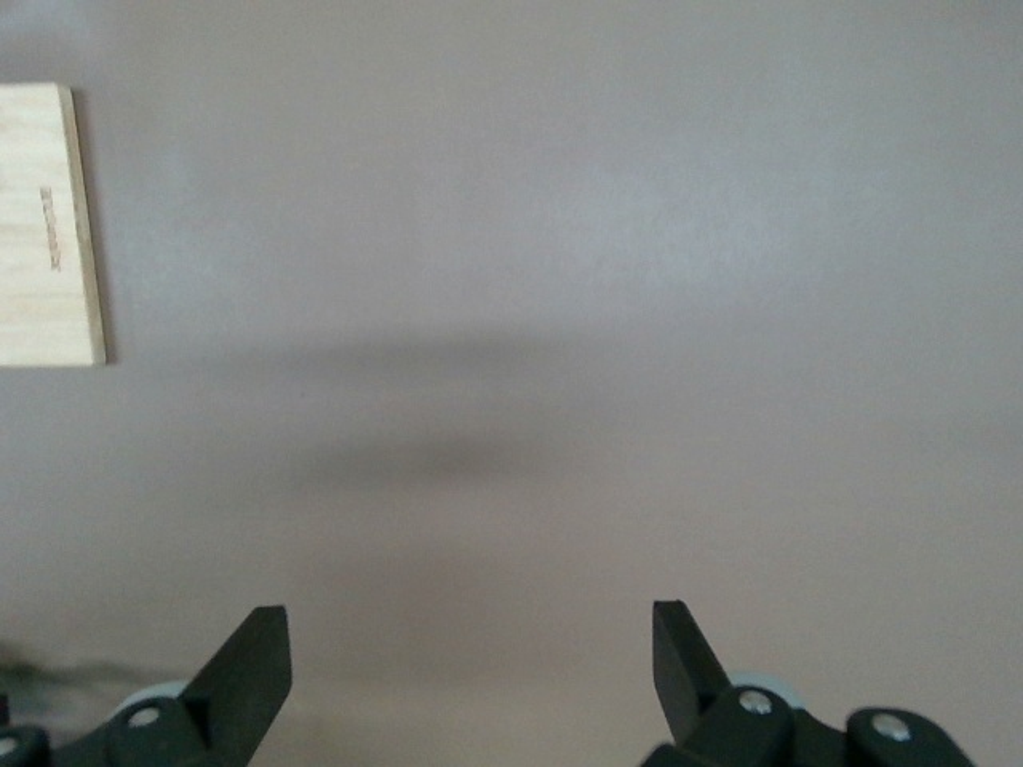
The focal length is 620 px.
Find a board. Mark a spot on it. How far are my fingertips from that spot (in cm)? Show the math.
Where the fingertips would meet: pixel (474, 611), depth: about 16.4 cm
Board: pixel (51, 326), depth: about 54.8 cm
Forward = object depth - fingertip depth = 54.8 - 16.4 = 38.4 cm
Right of the fingertips: about -40.4 cm
Down from the fingertips: about -11.3 cm
Distance = sqrt(forward^2 + right^2 + down^2) = sqrt(38.4^2 + (-40.4)^2 + (-11.3)^2) = 56.9 cm
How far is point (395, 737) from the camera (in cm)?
60.9
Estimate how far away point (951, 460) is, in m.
0.514
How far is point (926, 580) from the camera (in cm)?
53.3
